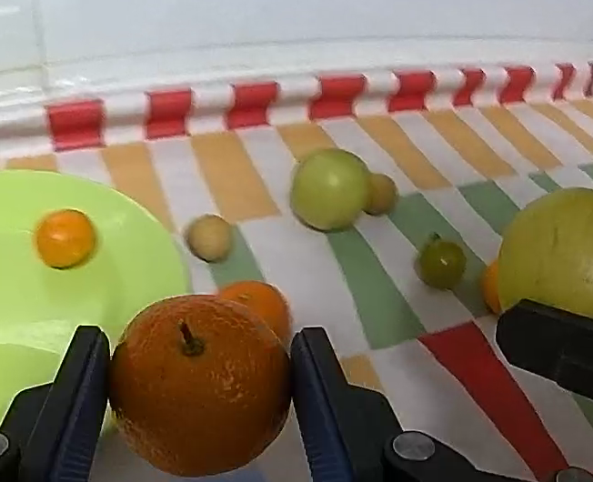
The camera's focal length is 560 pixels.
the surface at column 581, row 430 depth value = 9.7 inches.
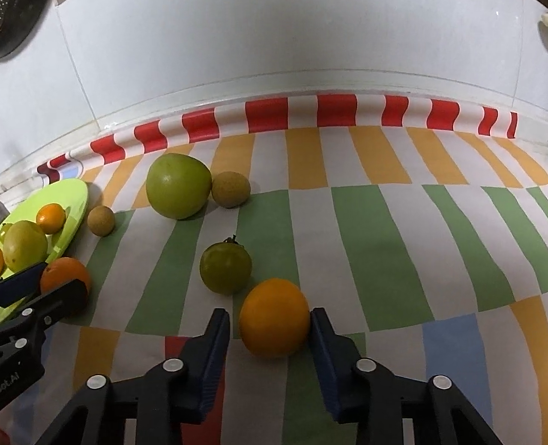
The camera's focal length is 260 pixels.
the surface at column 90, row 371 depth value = 4.3 inches.
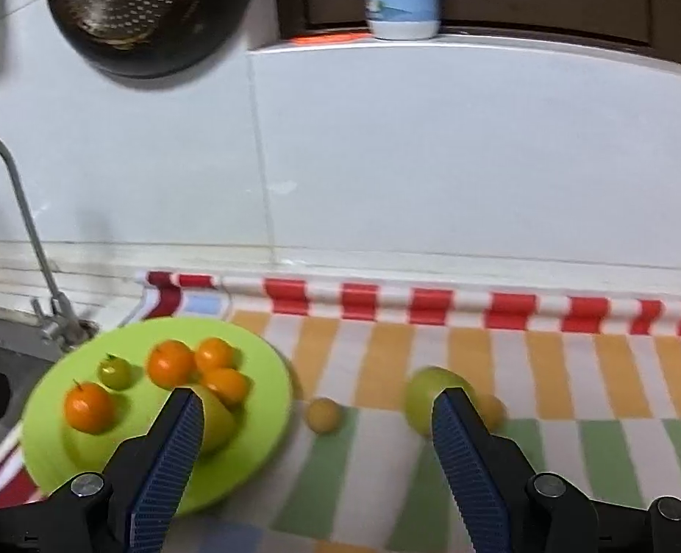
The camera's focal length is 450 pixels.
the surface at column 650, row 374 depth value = 12.6 inches.
